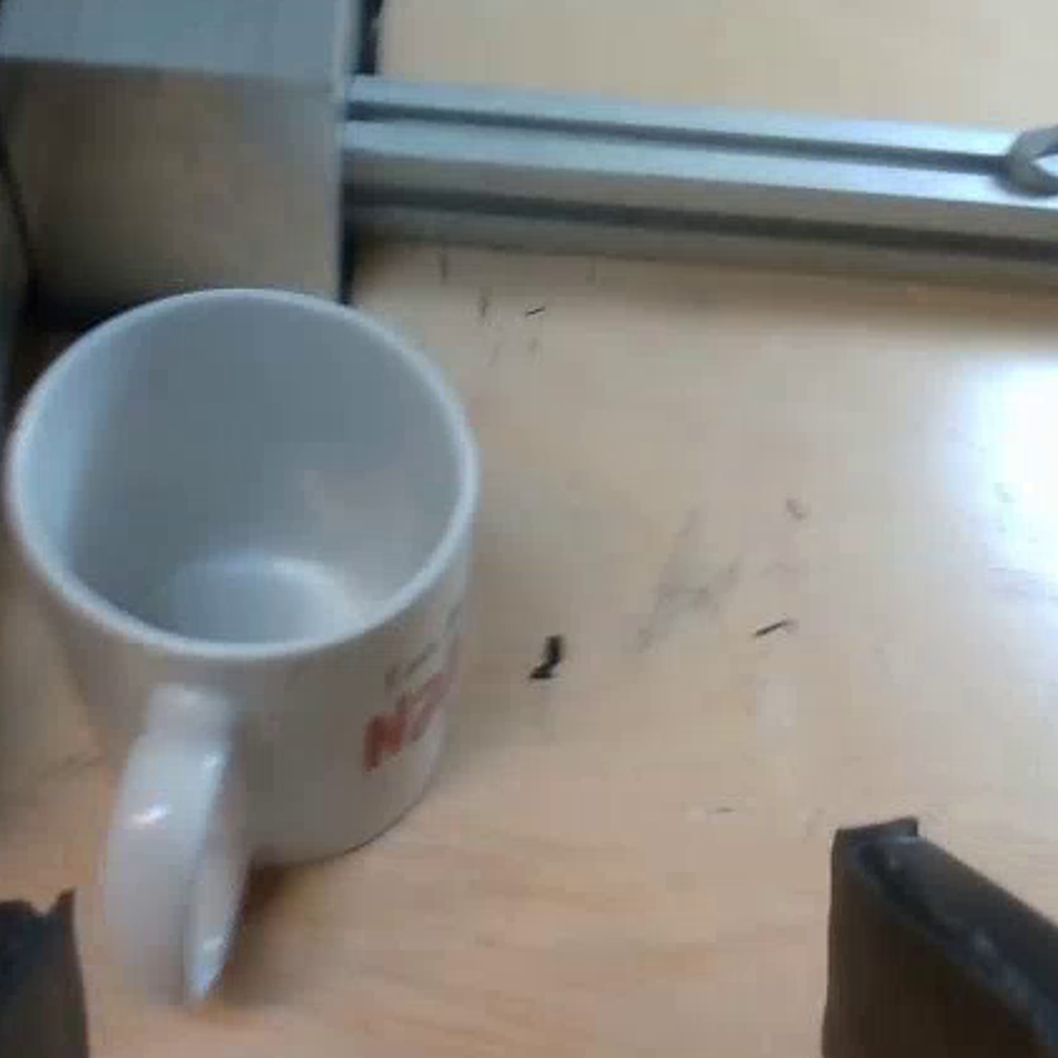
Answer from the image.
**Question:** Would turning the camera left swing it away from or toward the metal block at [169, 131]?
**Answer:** toward

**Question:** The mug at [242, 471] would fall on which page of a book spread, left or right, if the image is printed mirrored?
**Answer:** right

